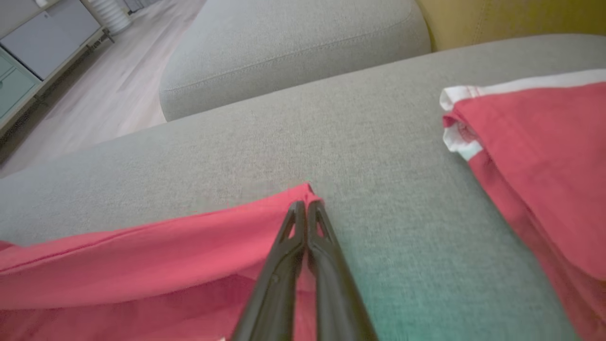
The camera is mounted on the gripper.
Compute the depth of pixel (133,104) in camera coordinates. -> 1.294 m
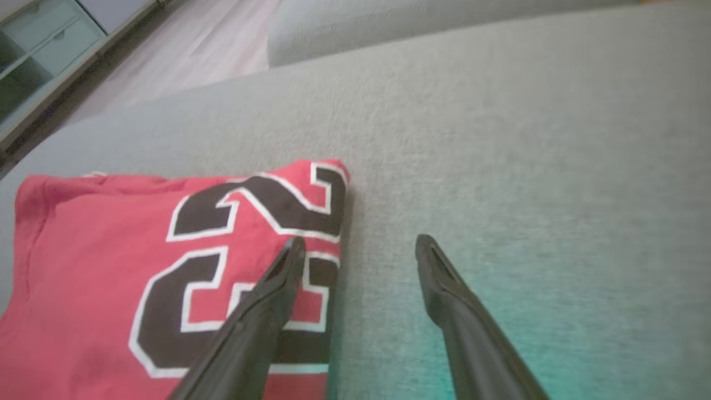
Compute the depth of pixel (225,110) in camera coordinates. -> 0.229 m
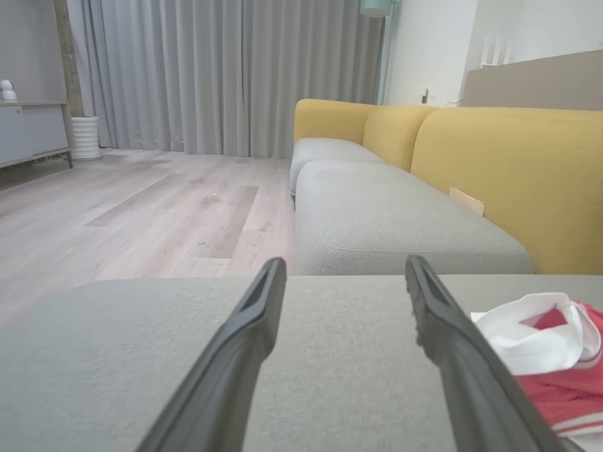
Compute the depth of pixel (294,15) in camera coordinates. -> 3.350 m
